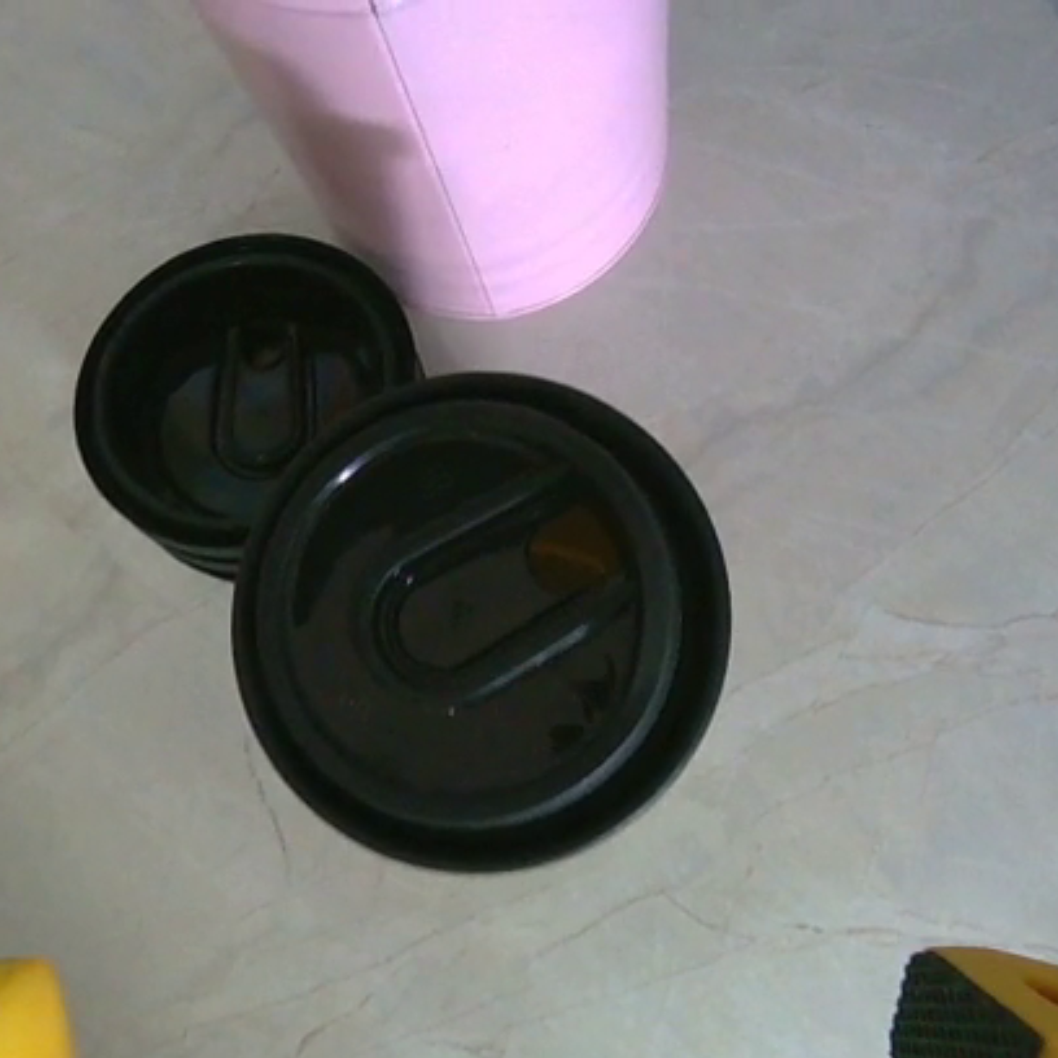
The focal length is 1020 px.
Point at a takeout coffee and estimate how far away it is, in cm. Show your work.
Pixel: (481, 618)
Opposite edges: (271, 761), (688, 484)
Apparent size = √((688 − 271)² + (761 − 484)²) = 501 px
Actual size ≈ 8.8 cm
Distance = focal length × actual size / apparent size = 1020 × 8.8 / 501 = 17.9 cm
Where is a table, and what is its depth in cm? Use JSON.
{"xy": [895, 338], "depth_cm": 28.0}
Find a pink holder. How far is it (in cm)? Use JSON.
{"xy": [455, 130], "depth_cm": 20.7}
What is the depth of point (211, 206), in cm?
32.0
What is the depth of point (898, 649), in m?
0.271
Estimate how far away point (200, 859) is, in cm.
29.9
